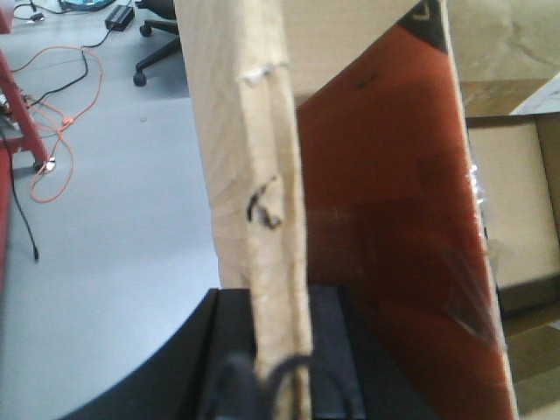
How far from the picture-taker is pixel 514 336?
28.6 cm

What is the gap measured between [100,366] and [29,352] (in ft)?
0.64

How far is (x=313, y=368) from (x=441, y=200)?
77 millimetres

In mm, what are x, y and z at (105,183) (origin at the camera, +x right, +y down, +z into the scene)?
(-564, -26, 1485)

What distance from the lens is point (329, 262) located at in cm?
22.7

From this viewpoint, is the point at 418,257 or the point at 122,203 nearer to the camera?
the point at 418,257

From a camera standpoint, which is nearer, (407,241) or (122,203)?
(407,241)

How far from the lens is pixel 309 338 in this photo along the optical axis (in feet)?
0.27

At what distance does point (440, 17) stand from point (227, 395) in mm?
112

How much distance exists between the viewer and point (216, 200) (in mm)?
172

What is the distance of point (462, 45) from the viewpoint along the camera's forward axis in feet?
0.85

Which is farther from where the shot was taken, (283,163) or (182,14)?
(182,14)

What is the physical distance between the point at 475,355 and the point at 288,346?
0.08m

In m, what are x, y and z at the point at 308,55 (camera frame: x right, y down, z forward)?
(0.025, -0.089, 0.286)

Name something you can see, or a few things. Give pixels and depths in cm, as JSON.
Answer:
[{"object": "brown cardboard box", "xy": [253, 131], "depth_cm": 8.1}]

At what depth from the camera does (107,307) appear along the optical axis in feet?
4.21

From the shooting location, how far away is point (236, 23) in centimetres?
8.2

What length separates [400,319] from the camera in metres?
0.17
